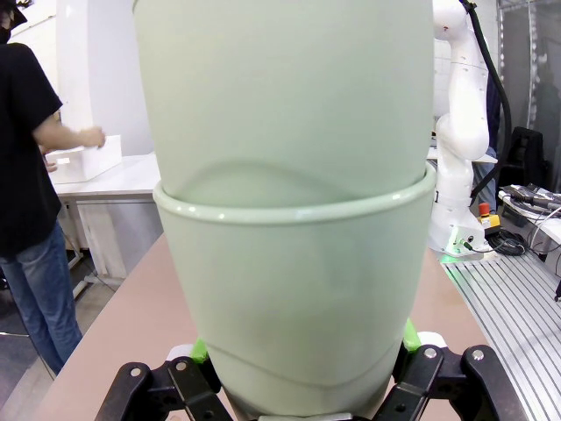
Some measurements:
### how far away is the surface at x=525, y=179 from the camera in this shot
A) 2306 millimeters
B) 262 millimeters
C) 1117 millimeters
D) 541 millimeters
A)

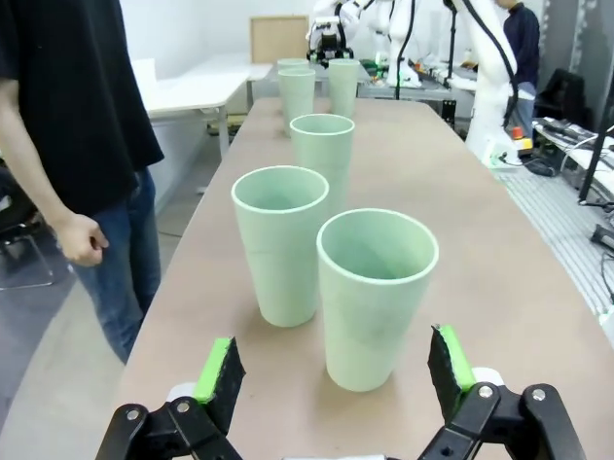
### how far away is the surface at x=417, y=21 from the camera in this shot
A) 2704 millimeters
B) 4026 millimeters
A)

